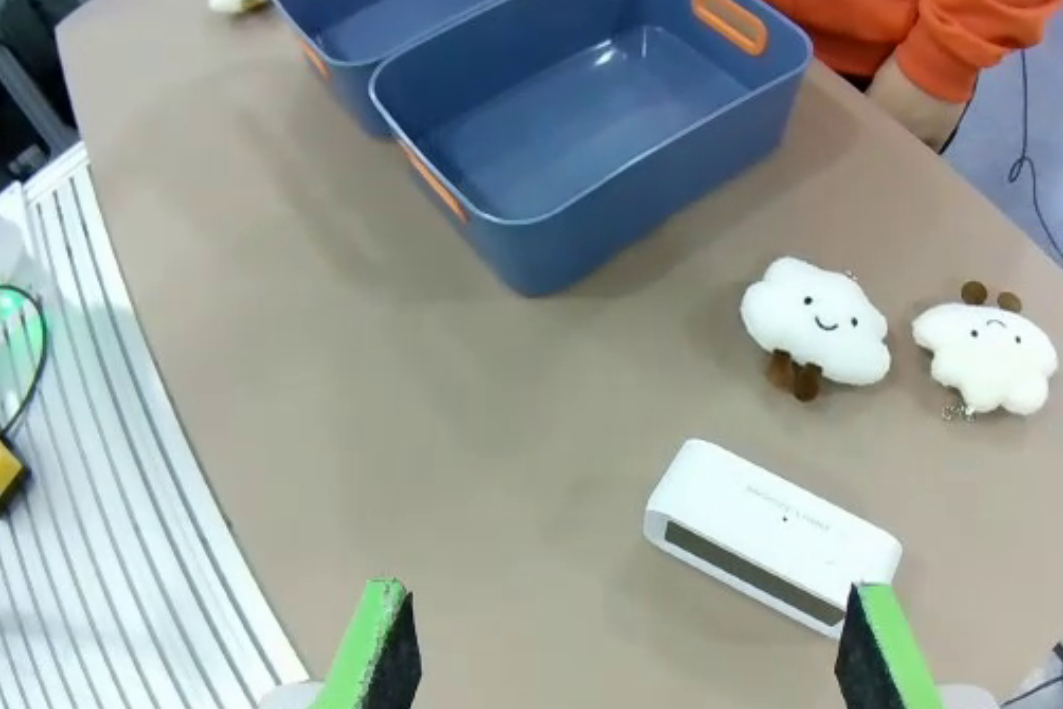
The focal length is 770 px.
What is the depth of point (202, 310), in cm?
53.8
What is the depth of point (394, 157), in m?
0.588
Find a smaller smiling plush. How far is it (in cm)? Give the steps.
Location: (807, 314)
Endpoints: (785, 258), (842, 381)
Apparent span = √((842 - 785)² + (381 - 258)²) = 136 px
Actual span ≈ 8.7 cm
Depth = focal length × actual span / apparent span = 770 × 8.7 / 136 = 49.3 cm
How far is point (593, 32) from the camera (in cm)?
61.2
